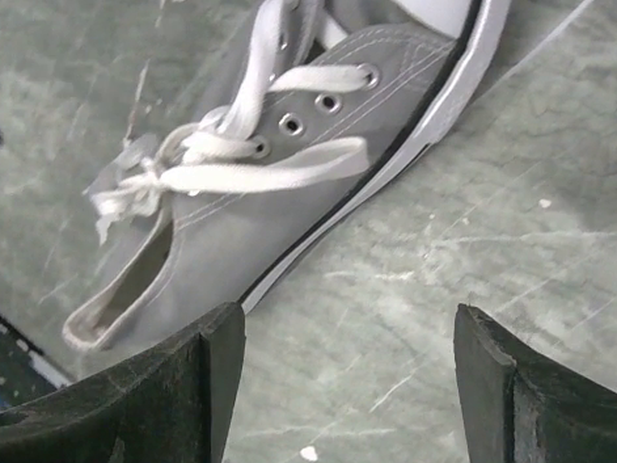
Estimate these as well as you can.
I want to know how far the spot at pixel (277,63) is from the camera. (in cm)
21.2
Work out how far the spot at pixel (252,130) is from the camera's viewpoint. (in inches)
8.6
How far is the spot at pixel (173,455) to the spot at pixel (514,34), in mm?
192
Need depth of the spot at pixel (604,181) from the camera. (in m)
0.205
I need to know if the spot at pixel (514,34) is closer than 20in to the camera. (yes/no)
yes
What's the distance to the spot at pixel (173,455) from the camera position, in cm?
9.6
